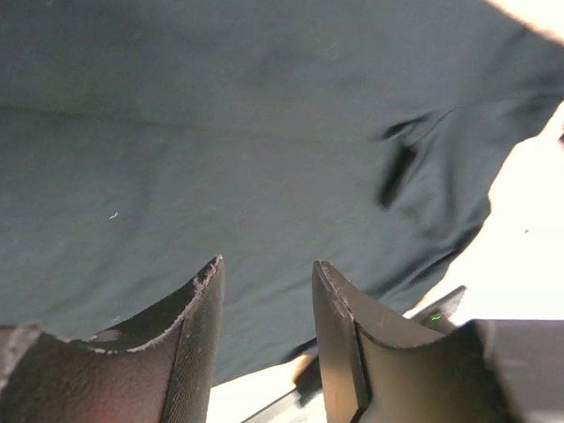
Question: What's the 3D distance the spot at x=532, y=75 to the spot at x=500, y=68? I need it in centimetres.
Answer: 7.1

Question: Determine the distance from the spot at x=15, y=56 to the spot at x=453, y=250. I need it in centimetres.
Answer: 46.6

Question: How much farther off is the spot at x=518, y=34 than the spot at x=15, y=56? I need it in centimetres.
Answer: 18.7

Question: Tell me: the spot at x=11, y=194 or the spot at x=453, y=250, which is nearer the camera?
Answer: spot at x=11, y=194

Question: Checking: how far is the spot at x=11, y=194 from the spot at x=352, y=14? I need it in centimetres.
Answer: 20.4

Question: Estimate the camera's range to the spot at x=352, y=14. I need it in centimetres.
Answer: 21.8

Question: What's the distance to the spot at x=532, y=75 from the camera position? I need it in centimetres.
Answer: 38.0

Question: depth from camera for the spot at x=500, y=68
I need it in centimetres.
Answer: 33.9

